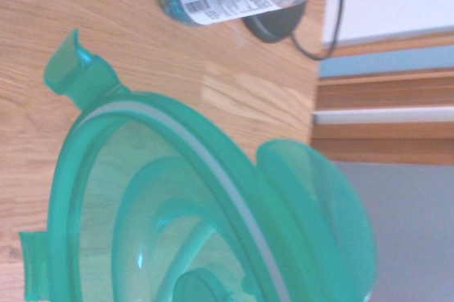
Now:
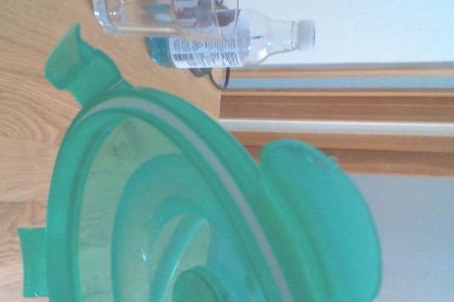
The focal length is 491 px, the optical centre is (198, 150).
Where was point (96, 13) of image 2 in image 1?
out of view
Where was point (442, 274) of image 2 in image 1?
out of view
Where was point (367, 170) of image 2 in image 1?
out of view
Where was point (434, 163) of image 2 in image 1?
out of view
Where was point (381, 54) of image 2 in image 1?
out of view
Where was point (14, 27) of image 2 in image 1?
out of view
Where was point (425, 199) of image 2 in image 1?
out of view
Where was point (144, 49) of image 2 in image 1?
[154, 2]
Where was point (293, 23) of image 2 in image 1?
out of view
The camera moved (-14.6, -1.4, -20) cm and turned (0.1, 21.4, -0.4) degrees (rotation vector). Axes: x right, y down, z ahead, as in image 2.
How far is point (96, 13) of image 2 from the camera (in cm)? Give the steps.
In image 1: out of view, so can't triangulate
Depth ≈ 51.0 cm
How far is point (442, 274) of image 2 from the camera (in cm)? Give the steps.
In image 1: out of view, so can't triangulate
Depth ≈ 153.9 cm
